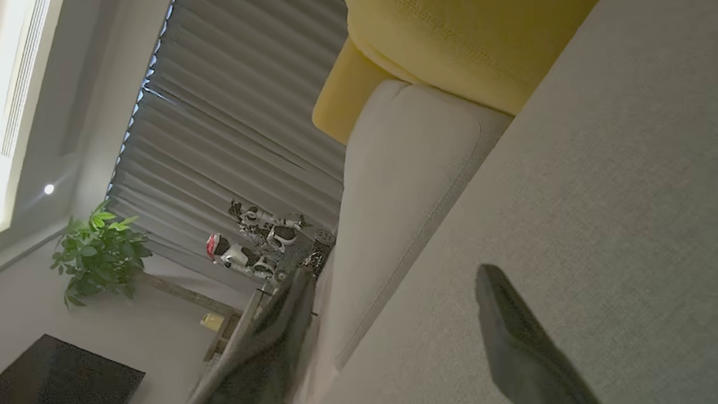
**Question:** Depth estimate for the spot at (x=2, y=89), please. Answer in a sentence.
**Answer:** The estimated depth of the spot at (x=2, y=89) from the camera is 2.72 meters.

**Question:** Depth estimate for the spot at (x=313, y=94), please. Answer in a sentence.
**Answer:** The estimated depth of the spot at (x=313, y=94) from the camera is 3.80 meters.

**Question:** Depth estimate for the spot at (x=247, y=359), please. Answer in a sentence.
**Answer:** The estimated depth of the spot at (x=247, y=359) from the camera is 0.08 meters.

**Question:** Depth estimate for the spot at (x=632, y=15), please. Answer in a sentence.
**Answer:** The estimated depth of the spot at (x=632, y=15) from the camera is 0.31 meters.

